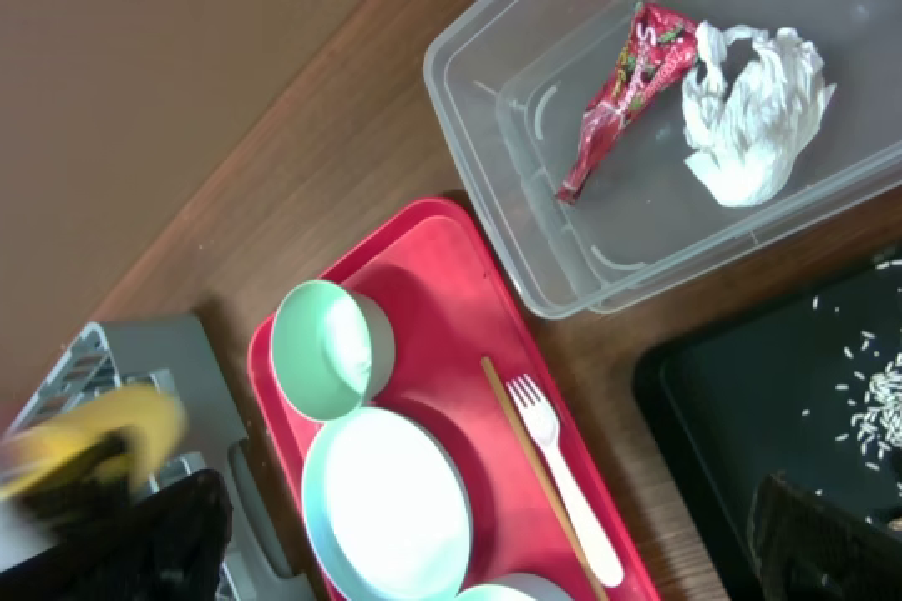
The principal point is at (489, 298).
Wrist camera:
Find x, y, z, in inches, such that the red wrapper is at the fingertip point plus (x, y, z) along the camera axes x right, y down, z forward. 4.2, -7.6, 9.7
